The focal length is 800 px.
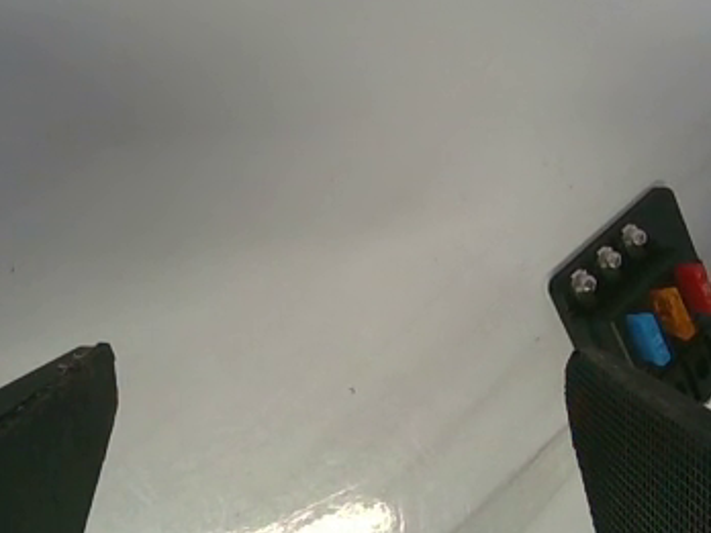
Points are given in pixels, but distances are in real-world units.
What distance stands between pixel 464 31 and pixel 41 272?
0.496 feet

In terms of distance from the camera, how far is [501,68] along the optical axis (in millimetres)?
267

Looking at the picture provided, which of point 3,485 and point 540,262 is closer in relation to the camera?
point 3,485

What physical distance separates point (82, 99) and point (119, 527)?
4.39 inches

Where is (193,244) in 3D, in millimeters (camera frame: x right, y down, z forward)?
(-44, -6, 216)

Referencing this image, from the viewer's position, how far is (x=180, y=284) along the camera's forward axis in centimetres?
21.4

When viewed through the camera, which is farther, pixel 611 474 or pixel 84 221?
pixel 84 221

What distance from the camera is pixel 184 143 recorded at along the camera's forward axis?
0.213 metres

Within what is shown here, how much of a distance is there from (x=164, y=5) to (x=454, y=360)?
14.0 cm

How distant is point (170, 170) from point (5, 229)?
1.75 inches

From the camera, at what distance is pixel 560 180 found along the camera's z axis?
11.13 inches

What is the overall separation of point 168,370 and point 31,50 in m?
0.088

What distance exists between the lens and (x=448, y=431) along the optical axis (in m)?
0.262

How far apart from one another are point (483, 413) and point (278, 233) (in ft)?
0.314

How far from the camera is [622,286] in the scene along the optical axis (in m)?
0.286

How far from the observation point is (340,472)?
0.242 metres

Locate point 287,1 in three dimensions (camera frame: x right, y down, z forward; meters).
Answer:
(-0.020, -0.076, 0.227)

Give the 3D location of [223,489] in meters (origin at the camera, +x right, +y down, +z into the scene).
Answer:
(-0.037, 0.062, 0.223)

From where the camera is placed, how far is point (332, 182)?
0.236 m

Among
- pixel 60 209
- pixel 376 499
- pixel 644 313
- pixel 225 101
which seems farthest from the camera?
pixel 644 313

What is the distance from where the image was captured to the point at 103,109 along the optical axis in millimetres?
202

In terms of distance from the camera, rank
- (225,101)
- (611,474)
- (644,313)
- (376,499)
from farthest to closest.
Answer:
(644,313) > (376,499) > (225,101) > (611,474)

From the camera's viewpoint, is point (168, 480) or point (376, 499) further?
point (376, 499)
